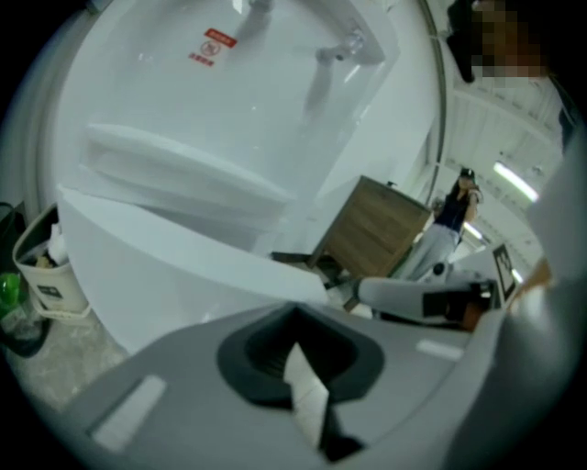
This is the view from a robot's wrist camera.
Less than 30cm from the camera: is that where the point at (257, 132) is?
Yep

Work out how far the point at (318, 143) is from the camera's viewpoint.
About 17.0cm

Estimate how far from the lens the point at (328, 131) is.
About 16.4cm

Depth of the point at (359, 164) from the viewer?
About 72.9cm

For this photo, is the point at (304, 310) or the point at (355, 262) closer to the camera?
The point at (304, 310)

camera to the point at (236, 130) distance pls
About 12.2cm

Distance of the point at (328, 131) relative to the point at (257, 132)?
About 9.9cm

